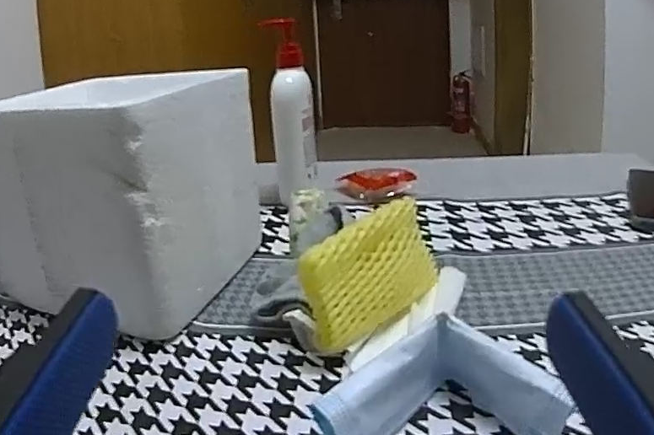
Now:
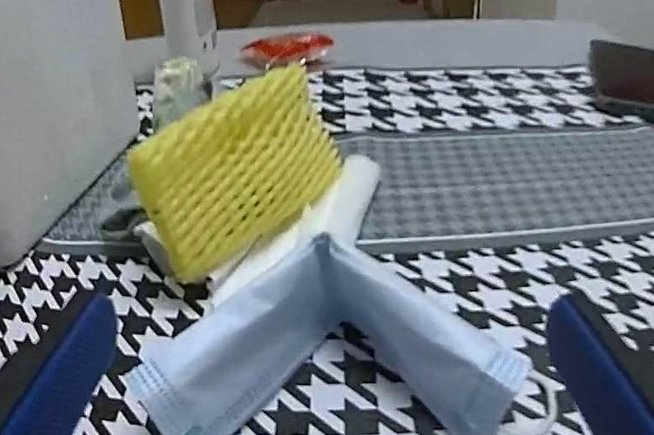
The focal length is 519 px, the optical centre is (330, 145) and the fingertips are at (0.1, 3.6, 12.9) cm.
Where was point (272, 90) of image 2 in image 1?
[394, 216]
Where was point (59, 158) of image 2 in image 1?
[213, 257]
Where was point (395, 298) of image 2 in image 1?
[492, 353]
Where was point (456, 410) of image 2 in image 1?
[532, 426]
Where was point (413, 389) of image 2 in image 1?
[501, 419]
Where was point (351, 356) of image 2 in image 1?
[455, 401]
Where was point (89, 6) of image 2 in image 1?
[236, 139]
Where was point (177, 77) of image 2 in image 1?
[309, 202]
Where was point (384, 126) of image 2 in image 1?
[463, 247]
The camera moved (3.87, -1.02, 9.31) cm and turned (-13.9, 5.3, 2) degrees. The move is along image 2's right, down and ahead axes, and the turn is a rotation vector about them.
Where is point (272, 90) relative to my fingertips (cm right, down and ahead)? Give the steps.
Match in image 1: (394, 216)
Lens distortion: small
With the camera's turn undone = (394, 216) rotated by (13.9, -5.3, -2) degrees = (346, 88)
Shift in x = 346 - 272 = 74 px
Pixels from centre = 346 - 330 = 16 px
Depth = (focal length × move right - pixels from centre × move ahead) / shift = (519 × 3.87 - 16 × 9.31) / 74 = (2008.53 - 148.96) / 74 = 1859.57 / 74 = 25.1 cm
Right of the camera = (x - centre x) × depth / focal length = (272 - 330) × 25.1 / 519 = -2.8 cm
Down from the camera = (y - centre y) × depth / focal length = (90 - 145) × 25.1 / 519 = -2.7 cm
From the fingertips = (right, down, depth) - fingertips = (-2.8, -2.7, 25.1) - (0.1, 3.6, 12.9) = (-2.9, -6.3, 12.2) cm
Between the fingers? no
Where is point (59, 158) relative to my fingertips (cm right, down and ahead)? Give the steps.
Match in image 1: (213, 257)
Lens distortion: too large to triangulate
Estimated depth ≈ 27.7 cm
Right of the camera ≈ -16.1 cm
Down from the camera ≈ 0.8 cm
From the fingertips = (right, down, depth) - fingertips = (-16.1, 0.8, 27.7) - (0.1, 3.6, 12.9) = (-16.2, -2.8, 14.8) cm
Between the fingers? no
